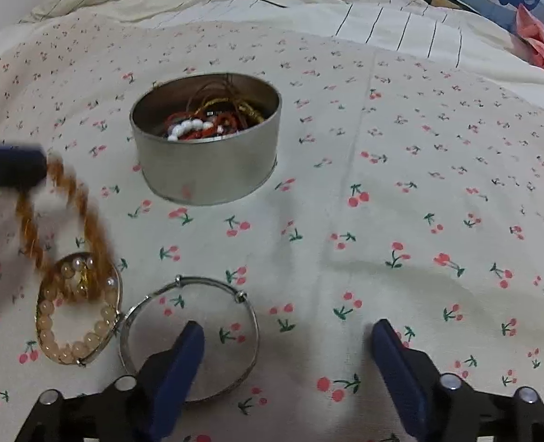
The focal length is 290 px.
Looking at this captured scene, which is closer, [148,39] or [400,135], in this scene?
[400,135]

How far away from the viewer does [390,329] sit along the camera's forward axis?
0.102 metres

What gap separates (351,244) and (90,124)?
0.822 feet

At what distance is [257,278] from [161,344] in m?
0.056

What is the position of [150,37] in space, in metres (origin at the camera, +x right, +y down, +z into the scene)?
(-0.217, -0.331, 0.402)

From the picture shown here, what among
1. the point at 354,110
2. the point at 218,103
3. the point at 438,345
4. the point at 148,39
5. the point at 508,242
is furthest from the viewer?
the point at 148,39

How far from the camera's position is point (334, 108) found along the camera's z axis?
9.34 inches

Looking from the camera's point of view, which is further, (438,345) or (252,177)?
(252,177)

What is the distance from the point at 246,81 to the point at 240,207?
10.4cm

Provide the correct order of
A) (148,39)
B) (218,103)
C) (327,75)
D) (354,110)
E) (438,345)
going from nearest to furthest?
(438,345) < (218,103) < (354,110) < (327,75) < (148,39)

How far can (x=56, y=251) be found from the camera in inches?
5.62

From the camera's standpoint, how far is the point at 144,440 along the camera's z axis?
5.7 cm

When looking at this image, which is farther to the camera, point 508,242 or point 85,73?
point 85,73

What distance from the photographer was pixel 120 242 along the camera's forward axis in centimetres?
14.9

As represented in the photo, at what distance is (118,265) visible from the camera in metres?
0.140

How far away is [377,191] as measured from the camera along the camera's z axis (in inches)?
6.69

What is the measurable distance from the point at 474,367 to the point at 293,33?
1.509ft

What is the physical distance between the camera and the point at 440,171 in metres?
0.183

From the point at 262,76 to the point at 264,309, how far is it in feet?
0.814

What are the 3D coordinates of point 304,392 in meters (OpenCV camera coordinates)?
(0.013, 0.070, 0.103)

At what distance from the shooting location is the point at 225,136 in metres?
0.142

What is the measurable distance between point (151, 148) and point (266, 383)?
133 mm

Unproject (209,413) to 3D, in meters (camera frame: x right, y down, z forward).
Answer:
(-0.027, 0.079, 0.098)
